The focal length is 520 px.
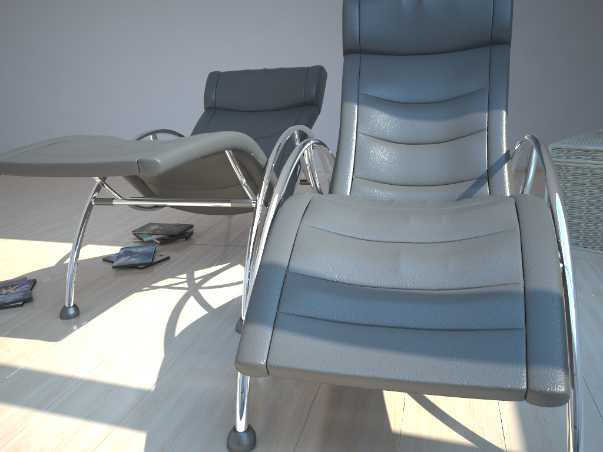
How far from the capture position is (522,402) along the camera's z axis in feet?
4.68

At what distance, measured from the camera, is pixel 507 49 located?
2.20m

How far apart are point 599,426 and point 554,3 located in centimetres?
389

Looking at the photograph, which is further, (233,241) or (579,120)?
(579,120)

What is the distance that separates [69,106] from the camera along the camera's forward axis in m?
5.56

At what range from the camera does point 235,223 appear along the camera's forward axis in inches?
133

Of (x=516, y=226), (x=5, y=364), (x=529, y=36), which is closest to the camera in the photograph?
(x=516, y=226)

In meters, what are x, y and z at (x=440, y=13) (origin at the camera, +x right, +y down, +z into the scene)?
(0.60, -0.92, 2.26)

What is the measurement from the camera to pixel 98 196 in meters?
4.43

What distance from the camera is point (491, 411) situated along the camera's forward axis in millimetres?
1394

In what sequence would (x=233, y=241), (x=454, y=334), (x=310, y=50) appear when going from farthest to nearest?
1. (x=310, y=50)
2. (x=233, y=241)
3. (x=454, y=334)

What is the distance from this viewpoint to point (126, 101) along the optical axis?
5380mm

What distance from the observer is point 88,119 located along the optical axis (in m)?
5.55

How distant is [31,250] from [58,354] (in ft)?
4.73

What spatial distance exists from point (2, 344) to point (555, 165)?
8.34ft

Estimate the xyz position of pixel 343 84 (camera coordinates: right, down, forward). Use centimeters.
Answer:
(19, -62, 230)

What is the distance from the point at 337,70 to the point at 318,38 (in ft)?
1.09

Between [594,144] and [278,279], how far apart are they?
6.64ft

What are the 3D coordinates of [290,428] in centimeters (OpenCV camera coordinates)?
(-3, 53, 137)

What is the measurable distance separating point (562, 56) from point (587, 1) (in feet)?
1.43

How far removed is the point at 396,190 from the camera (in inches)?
81.8

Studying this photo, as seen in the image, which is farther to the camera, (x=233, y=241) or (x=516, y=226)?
(x=233, y=241)
